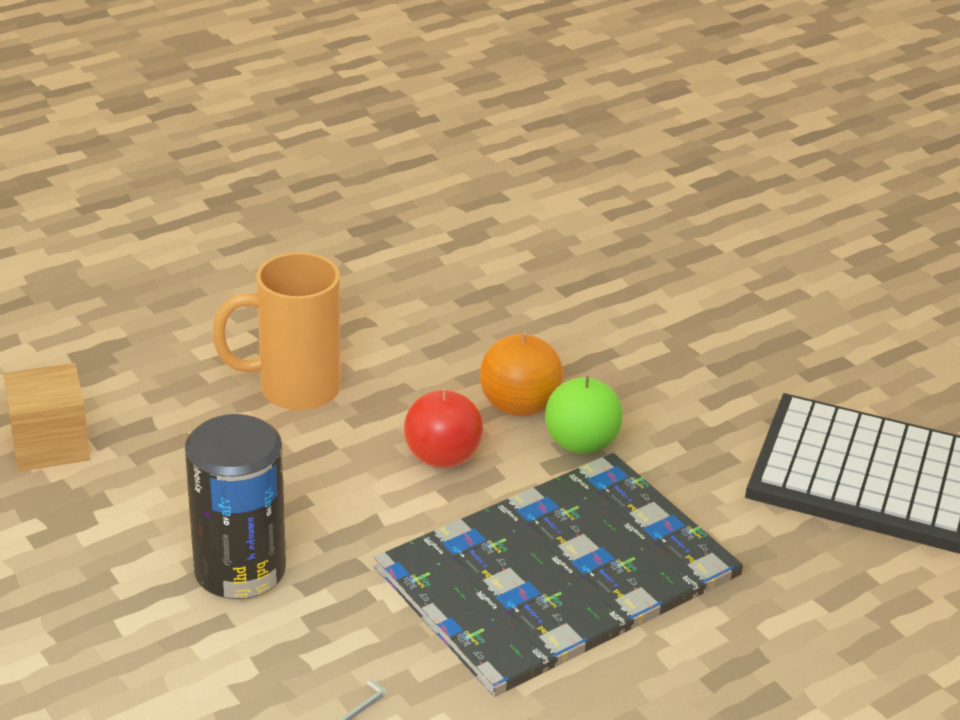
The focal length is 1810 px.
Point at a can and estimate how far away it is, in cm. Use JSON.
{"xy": [236, 505], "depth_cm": 123.0}
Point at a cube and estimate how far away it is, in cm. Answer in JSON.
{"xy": [47, 416], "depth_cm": 136.8}
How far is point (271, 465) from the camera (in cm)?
122.8
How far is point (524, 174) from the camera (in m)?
1.78
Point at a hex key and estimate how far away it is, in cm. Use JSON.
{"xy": [369, 701], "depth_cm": 120.8}
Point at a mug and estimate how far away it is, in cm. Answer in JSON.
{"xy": [291, 330], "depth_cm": 141.9}
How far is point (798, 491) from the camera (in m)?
1.39
